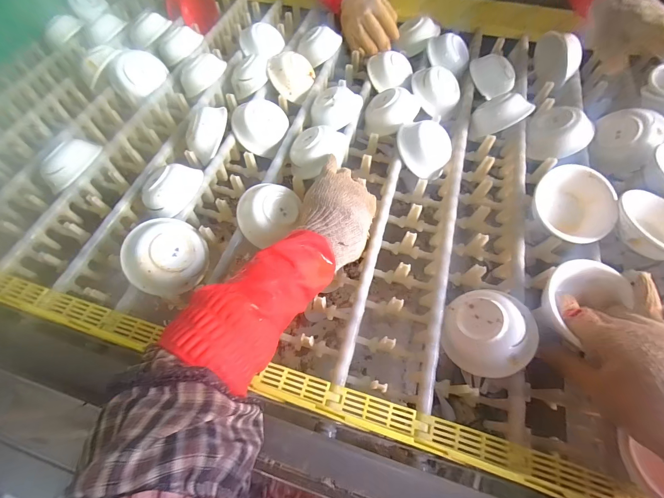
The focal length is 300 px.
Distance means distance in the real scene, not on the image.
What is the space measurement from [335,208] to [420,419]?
268 mm

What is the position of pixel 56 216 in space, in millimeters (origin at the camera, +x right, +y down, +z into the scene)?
(-452, -53, 486)

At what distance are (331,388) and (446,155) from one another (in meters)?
0.432

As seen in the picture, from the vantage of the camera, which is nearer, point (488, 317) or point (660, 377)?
point (660, 377)

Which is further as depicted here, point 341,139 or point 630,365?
point 341,139

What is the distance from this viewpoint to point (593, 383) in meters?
0.319

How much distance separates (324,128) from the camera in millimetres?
515

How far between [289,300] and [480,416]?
28.2 centimetres

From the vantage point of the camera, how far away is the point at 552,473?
31.1 cm

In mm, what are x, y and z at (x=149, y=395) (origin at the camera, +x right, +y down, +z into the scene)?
(-130, 105, 212)

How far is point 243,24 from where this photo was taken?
0.776 metres

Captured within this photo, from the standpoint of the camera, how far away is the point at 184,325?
26.0 cm

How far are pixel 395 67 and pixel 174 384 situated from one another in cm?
65.1

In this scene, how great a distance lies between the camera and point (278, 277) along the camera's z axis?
0.310 meters

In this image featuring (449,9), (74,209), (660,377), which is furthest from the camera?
(449,9)

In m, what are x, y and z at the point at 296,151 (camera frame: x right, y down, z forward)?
(-0.063, -0.172, 0.524)

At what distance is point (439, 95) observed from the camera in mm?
571

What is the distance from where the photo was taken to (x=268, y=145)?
0.559m

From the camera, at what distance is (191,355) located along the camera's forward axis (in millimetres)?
242

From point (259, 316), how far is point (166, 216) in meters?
0.290

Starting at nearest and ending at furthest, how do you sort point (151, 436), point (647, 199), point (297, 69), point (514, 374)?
point (151, 436), point (514, 374), point (647, 199), point (297, 69)

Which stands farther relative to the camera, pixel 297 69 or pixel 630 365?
pixel 297 69

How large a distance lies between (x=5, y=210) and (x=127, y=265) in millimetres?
308
